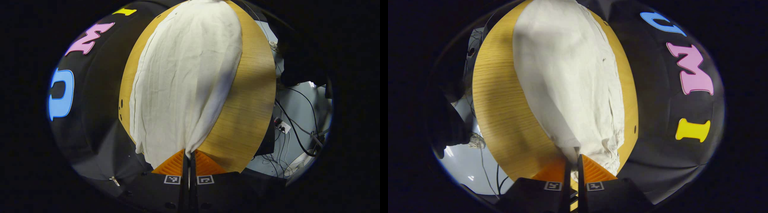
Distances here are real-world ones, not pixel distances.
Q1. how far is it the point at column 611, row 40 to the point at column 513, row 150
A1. 0.638 m

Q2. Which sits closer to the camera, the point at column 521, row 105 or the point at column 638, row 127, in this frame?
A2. The point at column 521, row 105

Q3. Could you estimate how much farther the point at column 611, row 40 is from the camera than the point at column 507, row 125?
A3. 0.332 m

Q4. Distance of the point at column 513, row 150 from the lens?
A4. 0.084 m

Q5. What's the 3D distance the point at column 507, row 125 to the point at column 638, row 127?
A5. 0.752 m

